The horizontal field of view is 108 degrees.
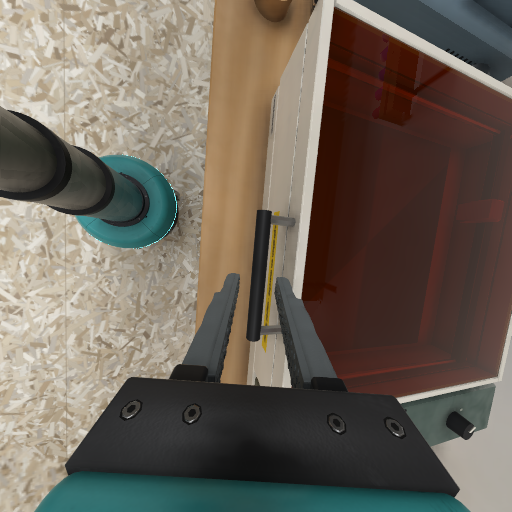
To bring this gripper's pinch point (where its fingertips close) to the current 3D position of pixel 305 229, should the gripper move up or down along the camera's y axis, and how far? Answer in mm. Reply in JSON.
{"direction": "up", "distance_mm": 53}

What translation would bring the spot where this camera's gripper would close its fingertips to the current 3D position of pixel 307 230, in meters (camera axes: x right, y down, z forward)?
(0.053, -0.052, 0.025)

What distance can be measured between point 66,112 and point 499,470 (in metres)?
2.002

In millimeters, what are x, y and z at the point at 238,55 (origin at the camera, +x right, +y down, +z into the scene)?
(-28, -323, 294)

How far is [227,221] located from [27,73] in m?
1.405

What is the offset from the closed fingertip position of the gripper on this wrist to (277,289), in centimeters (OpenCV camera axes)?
(1.6, 0.2, -1.9)

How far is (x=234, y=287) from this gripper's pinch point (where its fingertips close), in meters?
0.034

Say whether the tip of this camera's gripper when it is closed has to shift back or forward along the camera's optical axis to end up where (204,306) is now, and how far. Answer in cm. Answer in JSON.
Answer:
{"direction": "forward", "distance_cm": 15.7}

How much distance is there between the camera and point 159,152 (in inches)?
40.79

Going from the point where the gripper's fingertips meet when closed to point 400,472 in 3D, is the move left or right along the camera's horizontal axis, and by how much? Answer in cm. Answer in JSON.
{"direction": "right", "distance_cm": 3.0}

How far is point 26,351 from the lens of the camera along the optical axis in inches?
38.23

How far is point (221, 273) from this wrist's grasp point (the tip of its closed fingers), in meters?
0.171

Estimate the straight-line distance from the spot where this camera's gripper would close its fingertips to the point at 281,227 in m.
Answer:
0.096

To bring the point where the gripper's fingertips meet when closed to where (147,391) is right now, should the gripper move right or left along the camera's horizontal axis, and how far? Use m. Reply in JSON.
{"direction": "left", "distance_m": 0.031}

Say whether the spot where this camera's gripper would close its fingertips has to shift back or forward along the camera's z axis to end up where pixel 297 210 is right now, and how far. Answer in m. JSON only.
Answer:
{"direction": "forward", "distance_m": 0.029}

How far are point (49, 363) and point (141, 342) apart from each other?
453 mm

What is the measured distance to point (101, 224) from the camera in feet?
2.198

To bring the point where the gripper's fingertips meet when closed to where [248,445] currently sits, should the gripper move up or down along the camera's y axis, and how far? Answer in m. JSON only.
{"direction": "down", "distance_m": 0.018}

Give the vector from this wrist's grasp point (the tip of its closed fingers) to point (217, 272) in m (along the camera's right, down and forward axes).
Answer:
(-0.069, 0.004, 0.156)

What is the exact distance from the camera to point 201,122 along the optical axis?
3.533ft
